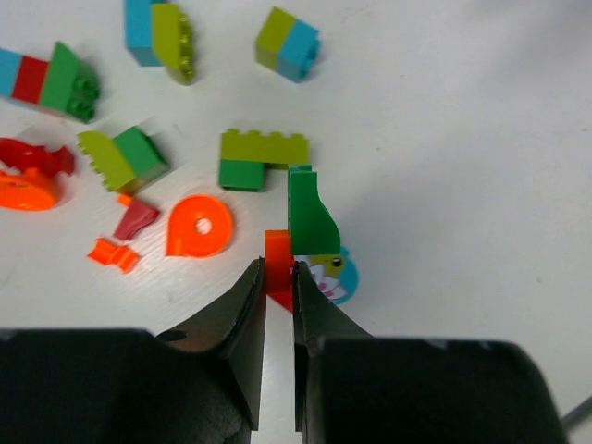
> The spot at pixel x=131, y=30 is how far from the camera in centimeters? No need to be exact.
From where the picture was taken, the spot at pixel x=131, y=30 is about 25cm away.
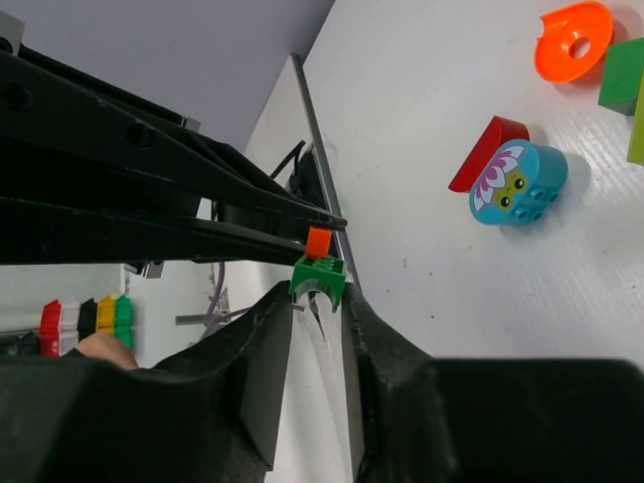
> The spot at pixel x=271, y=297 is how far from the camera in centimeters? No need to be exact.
From where the picture was taken, the spot at pixel x=271, y=297 is about 12cm away.
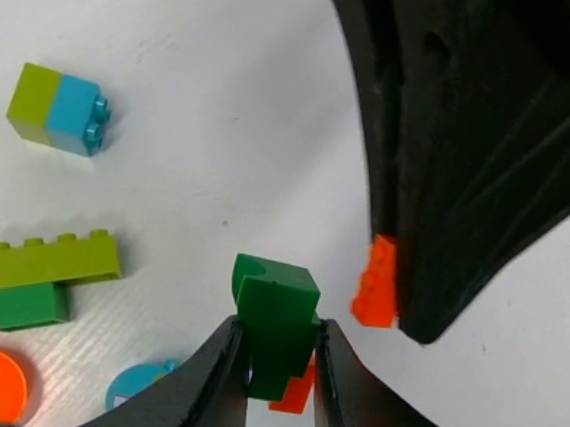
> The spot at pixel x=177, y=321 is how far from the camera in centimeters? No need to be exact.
From where the picture was taken, the spot at pixel x=177, y=321 is about 32cm away.
